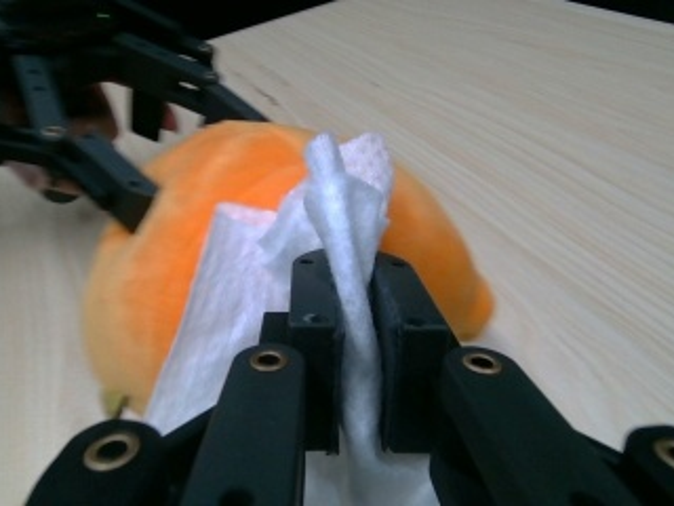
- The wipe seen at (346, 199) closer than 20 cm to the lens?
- Yes
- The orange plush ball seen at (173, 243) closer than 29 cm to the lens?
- Yes
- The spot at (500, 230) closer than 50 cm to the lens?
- Yes
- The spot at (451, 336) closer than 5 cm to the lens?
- No
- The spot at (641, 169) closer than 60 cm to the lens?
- Yes
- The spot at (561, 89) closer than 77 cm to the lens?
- Yes
